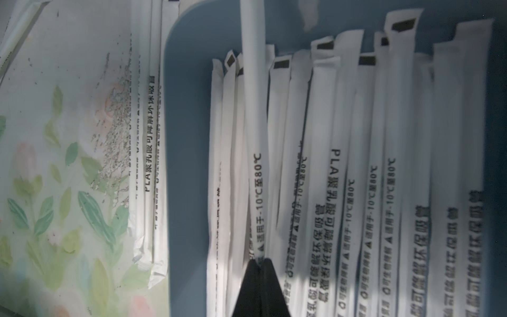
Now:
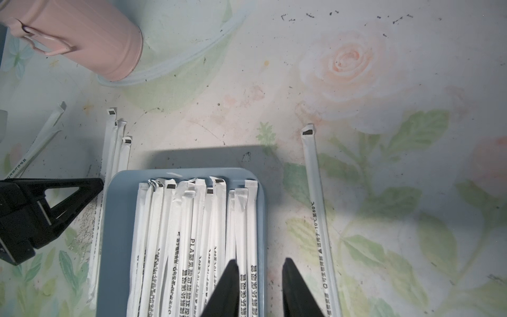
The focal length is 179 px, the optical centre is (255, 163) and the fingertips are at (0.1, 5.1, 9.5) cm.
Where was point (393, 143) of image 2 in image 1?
out of view
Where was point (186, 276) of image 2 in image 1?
[324, 215]
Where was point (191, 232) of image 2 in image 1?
[333, 136]
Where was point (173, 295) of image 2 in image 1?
[296, 248]
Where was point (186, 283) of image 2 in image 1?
[323, 227]
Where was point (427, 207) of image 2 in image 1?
out of view
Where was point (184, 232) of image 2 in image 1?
[317, 137]
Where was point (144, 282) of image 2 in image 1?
[235, 228]
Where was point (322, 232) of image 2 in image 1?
out of view
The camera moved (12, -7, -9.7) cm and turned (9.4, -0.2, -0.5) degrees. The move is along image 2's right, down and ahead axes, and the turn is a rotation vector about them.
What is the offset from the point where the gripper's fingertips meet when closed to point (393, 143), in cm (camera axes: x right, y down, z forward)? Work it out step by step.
Same point in image 1: out of view, so can't triangulate
Depth by eye ≈ 17.1 cm
Right of the camera = (x − centre x) × depth / focal length = (393 − 255) × 17.1 / 179 = 13.2 cm
Down from the camera = (y − centre y) × depth / focal length = (143 − 163) × 17.1 / 179 = -1.9 cm
From the fingertips = (right, down, depth) − fingertips = (13.2, -1.9, 17.1) − (0.1, 5.1, 9.5) = (13.1, -7.0, 7.6) cm
Between the fingers? no
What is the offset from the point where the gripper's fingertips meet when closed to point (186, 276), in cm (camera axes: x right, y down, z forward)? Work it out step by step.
Same point in image 1: (324, 215)
Lens distortion: small
Corrected for the turn = (324, 215) rotated by (-9.4, 0.2, 0.5) degrees = (329, 250)
Disparity in x = 329 − 186 = 143 px
Pixels from centre = 329 − 255 = 74 px
Depth = (focal length × move right − pixels from centre × move ahead) / disparity = (179 × 12 − 74 × (-9.7)) / 143 = (2148 − (-717.8)) / 143 = 2865.8 / 143 = 20.0 cm
Right of the camera ≈ -7.8 cm
Down from the camera ≈ 11.7 cm
From the fingertips = (right, down, depth) − fingertips = (-7.8, 11.7, 20.0) − (0.1, 5.1, 9.5) = (-7.9, 6.6, 10.5) cm
Between the fingers? no
